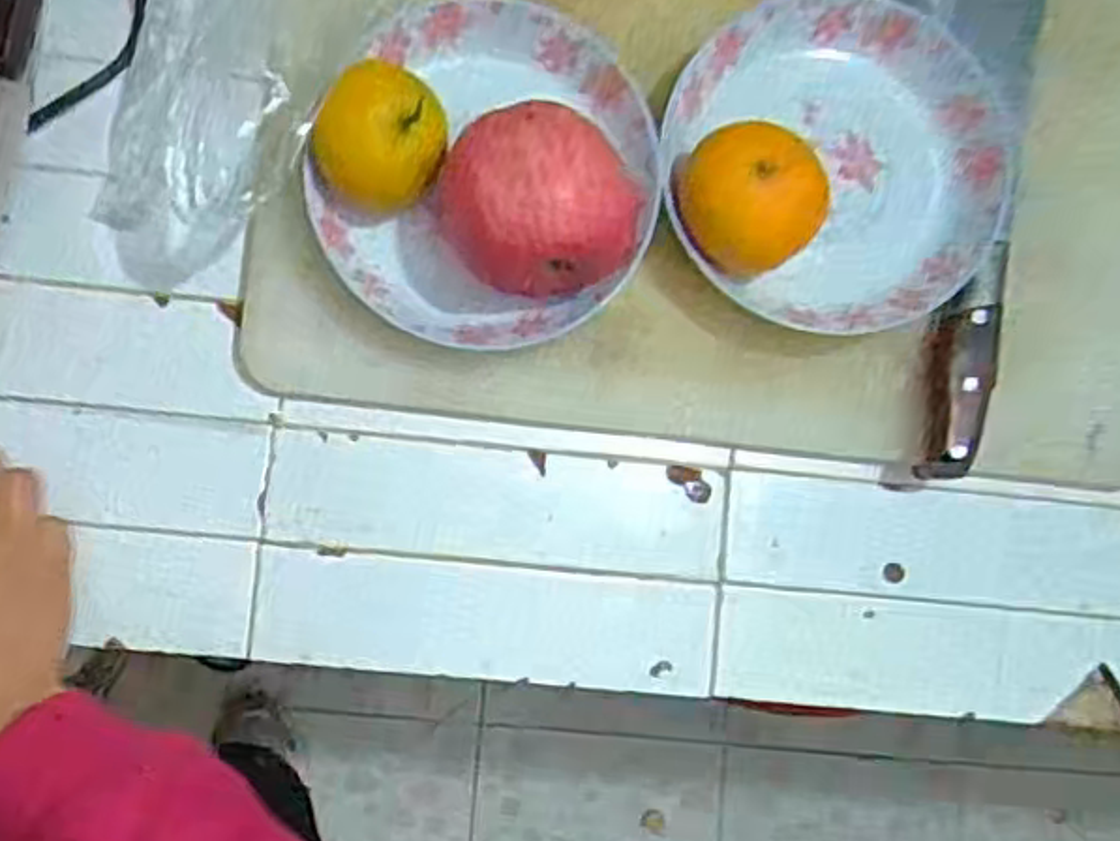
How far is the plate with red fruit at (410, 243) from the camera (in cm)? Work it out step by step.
Edges: (301, 167), (662, 167)
True span ≈ 17.0 cm
Span in pixels = 662 - 301 = 361 px
Focal length ≈ 1110 px
Depth = focal length * true span / span in pixels = 1110 * 17.0 / 361 = 52.3 cm
